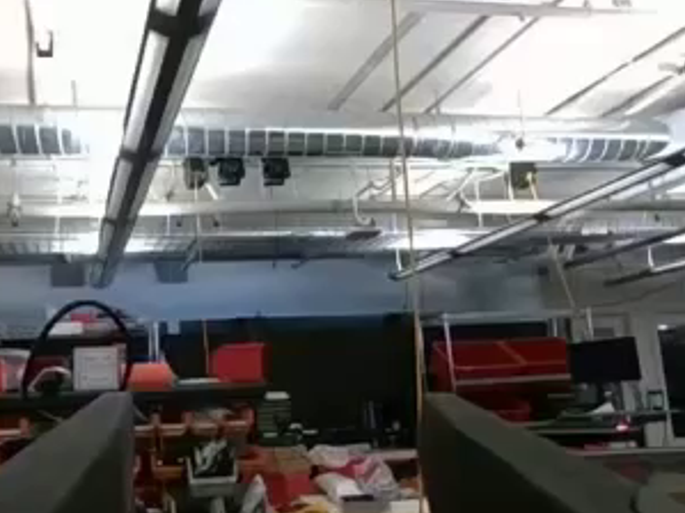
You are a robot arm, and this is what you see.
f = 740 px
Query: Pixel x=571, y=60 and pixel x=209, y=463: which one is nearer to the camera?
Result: pixel x=209, y=463
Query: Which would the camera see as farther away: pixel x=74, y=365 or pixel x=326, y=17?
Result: pixel x=326, y=17
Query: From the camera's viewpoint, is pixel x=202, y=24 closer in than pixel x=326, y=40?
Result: Yep.
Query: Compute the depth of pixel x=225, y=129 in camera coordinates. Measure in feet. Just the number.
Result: 14.4
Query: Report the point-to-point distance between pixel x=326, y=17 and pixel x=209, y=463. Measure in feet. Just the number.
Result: 8.1
